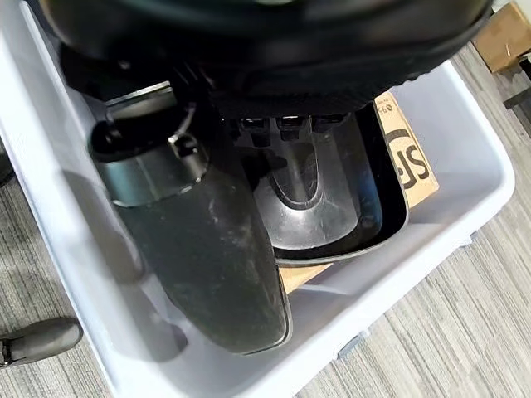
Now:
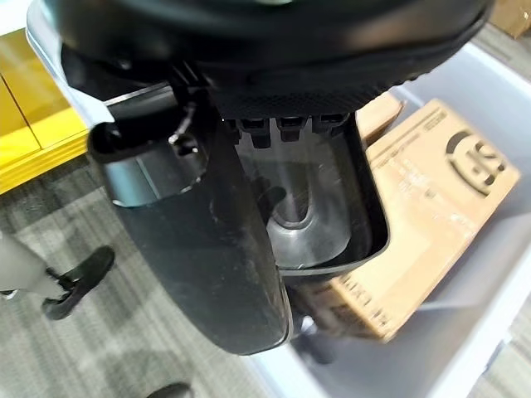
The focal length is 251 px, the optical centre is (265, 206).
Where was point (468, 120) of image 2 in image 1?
[412, 122]
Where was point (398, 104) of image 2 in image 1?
hidden
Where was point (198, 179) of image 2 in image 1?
on the gripper
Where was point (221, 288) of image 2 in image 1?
on the gripper
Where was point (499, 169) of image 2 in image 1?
[420, 177]
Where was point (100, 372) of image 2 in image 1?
out of view
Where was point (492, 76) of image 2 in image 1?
[448, 82]
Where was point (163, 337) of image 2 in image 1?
[55, 270]
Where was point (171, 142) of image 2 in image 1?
on the gripper
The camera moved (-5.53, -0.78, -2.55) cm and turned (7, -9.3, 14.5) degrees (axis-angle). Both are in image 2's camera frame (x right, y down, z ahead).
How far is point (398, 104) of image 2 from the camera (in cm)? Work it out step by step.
Same point in image 1: hidden, so can't triangulate
Depth ≈ 38.6 cm
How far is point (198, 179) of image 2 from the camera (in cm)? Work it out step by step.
Same point in image 1: it moves with the camera, so can't triangulate
Depth ≈ 5.0 cm
